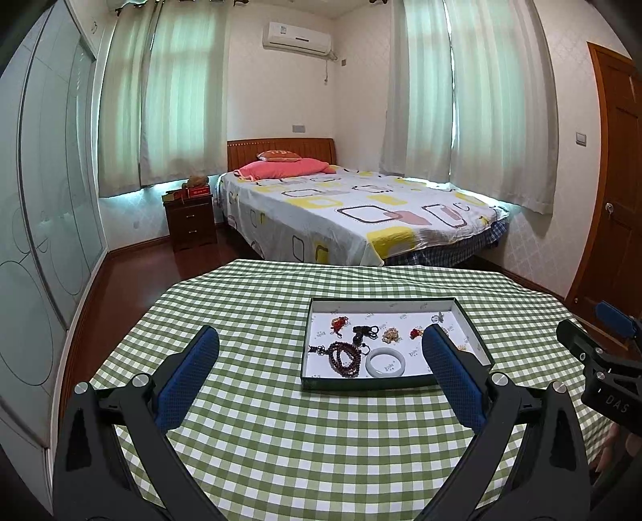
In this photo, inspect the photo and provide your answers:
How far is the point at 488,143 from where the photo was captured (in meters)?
1.365

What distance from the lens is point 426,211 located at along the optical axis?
1153mm

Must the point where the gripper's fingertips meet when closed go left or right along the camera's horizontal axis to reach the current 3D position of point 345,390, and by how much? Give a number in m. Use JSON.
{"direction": "right", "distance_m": 0.038}

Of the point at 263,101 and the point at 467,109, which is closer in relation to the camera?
the point at 467,109

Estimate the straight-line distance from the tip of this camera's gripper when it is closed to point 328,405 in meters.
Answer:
0.267

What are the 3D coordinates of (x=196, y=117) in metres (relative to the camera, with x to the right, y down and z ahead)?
(-1.232, -1.392, 1.914)

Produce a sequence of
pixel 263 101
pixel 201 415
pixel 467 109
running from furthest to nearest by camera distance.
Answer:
1. pixel 263 101
2. pixel 467 109
3. pixel 201 415

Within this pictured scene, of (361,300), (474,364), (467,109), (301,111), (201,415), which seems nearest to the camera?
(474,364)

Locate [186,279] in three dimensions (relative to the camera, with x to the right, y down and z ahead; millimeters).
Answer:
(-998, 152, 1635)

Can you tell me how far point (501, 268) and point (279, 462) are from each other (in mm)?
2037

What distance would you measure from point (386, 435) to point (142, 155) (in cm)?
254.9

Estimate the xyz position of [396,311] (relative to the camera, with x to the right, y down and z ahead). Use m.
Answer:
(0.166, 0.116, 0.523)

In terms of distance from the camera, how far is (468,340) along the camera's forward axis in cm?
42.2

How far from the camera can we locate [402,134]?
1999mm

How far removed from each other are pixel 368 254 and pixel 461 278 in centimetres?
31.2

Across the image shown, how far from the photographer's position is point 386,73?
1979 mm

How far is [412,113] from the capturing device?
70.99 inches

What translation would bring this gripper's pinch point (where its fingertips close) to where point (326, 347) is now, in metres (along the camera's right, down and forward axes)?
(0.009, 0.129, 0.304)

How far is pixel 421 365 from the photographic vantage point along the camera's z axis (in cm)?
38.4

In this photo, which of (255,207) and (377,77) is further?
(377,77)

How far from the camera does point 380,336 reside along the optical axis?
1.510ft

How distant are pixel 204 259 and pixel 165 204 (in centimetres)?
61.5

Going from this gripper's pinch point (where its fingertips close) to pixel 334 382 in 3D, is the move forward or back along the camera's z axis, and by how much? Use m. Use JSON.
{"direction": "forward", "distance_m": 0.202}

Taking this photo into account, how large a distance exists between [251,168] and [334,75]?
1.786m

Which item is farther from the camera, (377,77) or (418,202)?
(377,77)

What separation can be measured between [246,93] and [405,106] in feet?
5.436

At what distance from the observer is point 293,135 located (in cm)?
269.5
